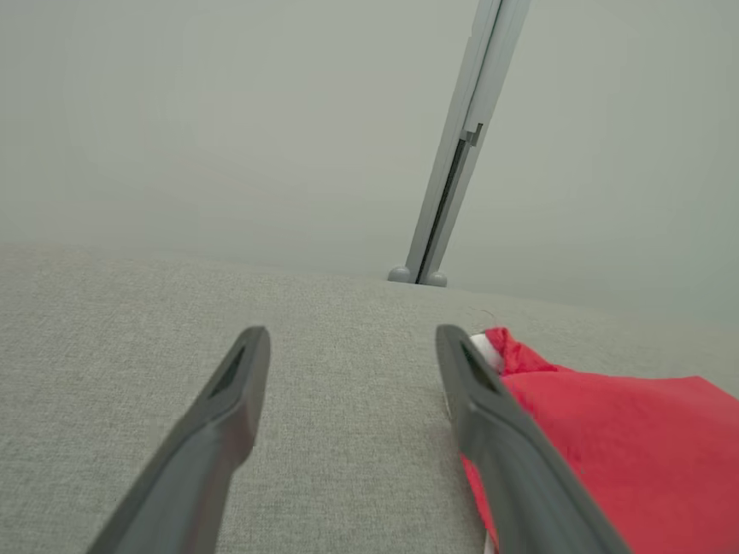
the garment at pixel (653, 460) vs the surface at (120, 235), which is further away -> surface at (120, 235)
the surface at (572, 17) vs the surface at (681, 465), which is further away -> surface at (572, 17)
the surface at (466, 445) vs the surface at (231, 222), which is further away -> surface at (231, 222)
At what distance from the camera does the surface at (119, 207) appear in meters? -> 0.657
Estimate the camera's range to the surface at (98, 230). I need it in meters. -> 0.669
